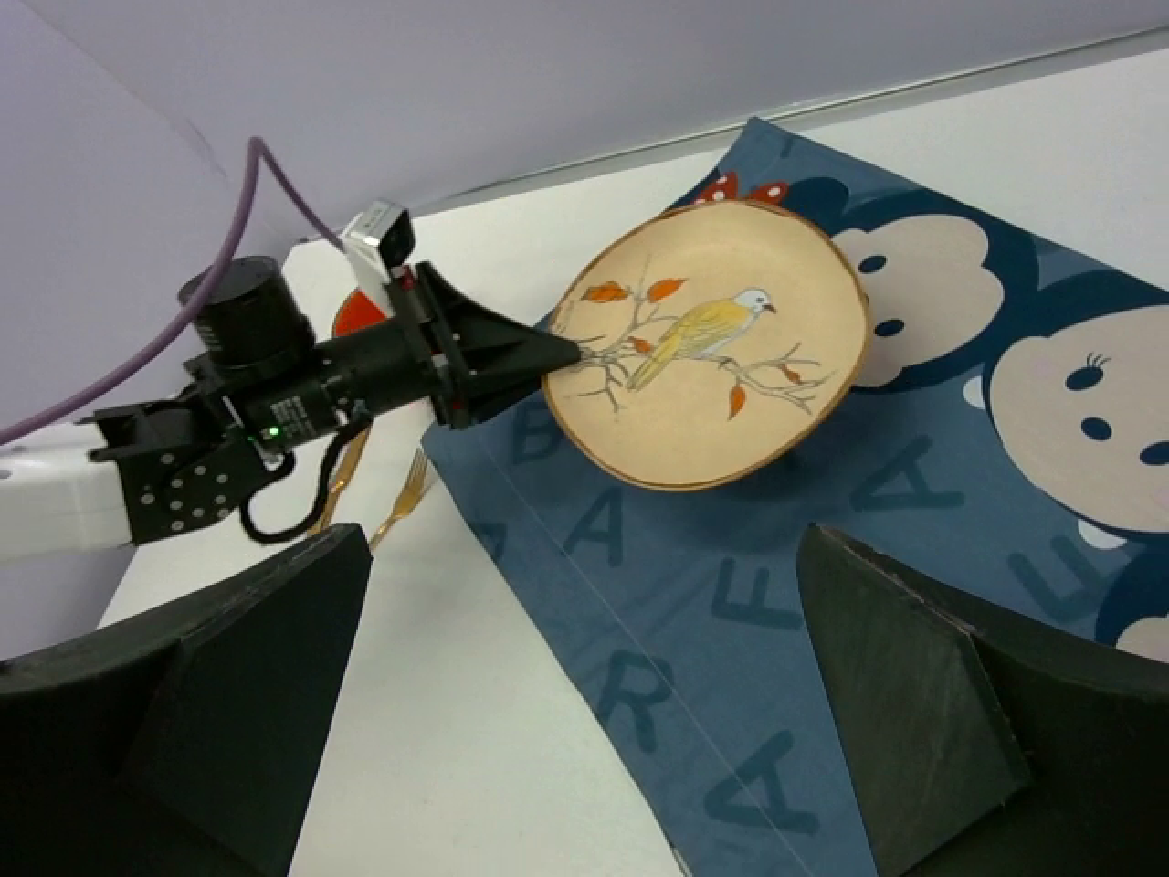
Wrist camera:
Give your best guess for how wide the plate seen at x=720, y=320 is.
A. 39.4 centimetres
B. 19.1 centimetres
B
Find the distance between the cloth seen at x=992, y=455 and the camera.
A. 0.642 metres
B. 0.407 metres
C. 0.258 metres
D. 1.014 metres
B
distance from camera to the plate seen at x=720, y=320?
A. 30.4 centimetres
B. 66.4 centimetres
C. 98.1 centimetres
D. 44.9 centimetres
D
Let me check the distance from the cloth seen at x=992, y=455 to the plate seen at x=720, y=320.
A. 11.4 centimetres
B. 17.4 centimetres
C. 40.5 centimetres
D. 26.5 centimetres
B
